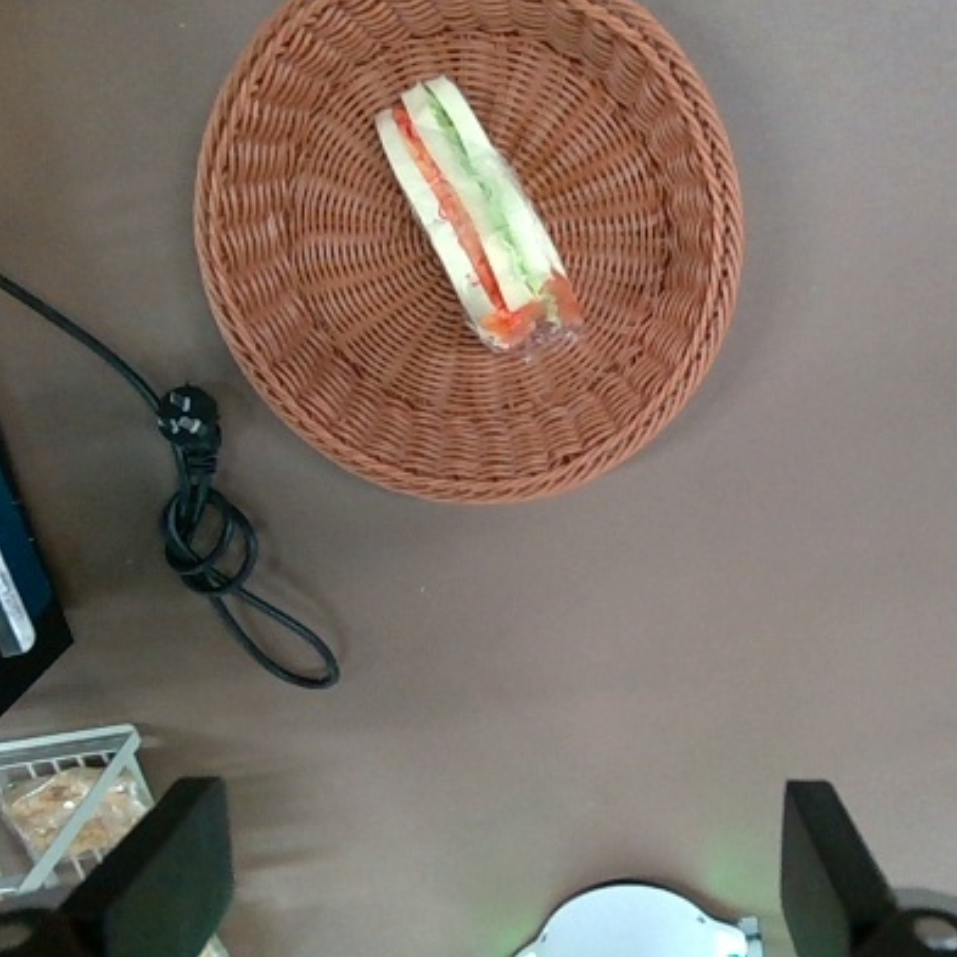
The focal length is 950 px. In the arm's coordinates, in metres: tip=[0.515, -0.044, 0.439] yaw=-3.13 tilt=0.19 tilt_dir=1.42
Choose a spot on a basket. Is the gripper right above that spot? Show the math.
Basket: pixel (286, 334)
Going straight down, the gripper lands at: (579, 335)
Error right in the image ~ -0.168 m
Error up in the image ~ 0.006 m
Image right, in the arm's axes = (cos(yaw), sin(yaw)) = (cos(-3.13), sin(-3.13)) = (-1.000, -0.012)
Image up, in the arm's axes = (-sin(yaw), cos(yaw)) = (0.012, -1.000)
Move = error right * image right + error up * image up = -0.168 * (-1.000, -0.012) + 0.006 * (0.012, -1.000) = (0.168, -0.004) m
Target = tip + move = (0.515, -0.044) + (0.168, -0.004) = (0.683, -0.048) m
Length of the move = sqrt(0.168**2 + (-0.004)**2) = 0.168 m
Lined up (within 0.02 m)? 0.168 >= 0.02, so no
